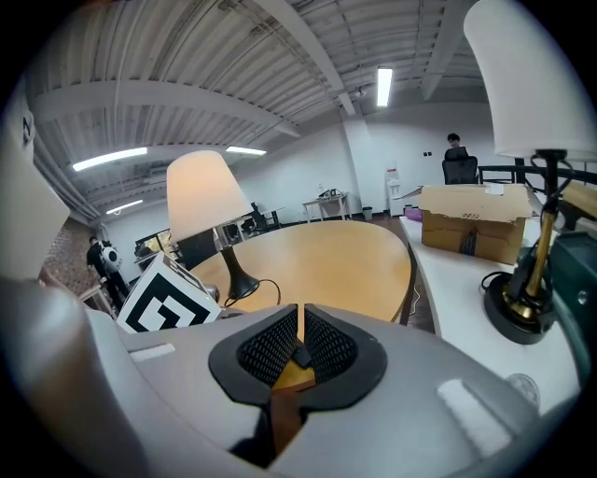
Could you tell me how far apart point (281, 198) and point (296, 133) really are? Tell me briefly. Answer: About 2.12 m.
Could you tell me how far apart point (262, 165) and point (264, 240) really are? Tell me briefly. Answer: About 4.62 m.
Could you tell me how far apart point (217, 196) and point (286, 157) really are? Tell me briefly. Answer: About 4.56 m.
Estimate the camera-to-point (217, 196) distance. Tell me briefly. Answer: It's 0.25 m away.
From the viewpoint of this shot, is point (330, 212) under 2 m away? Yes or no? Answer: no
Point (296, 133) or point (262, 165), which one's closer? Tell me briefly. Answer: Pretty sure it's point (296, 133).
